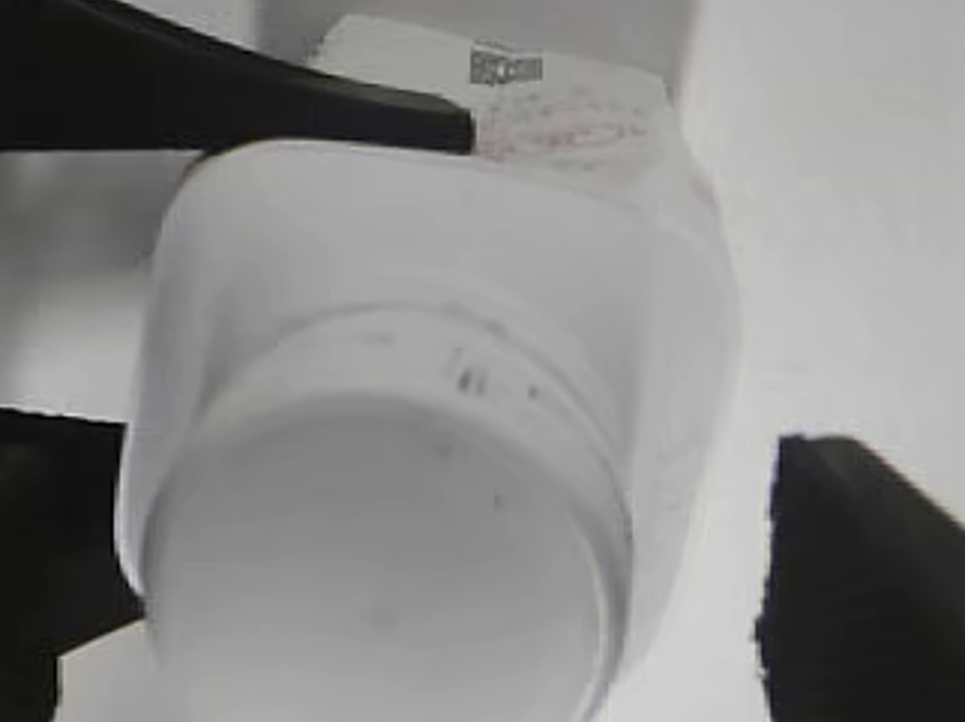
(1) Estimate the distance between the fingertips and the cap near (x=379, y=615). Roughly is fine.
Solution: The gap is 1 cm.
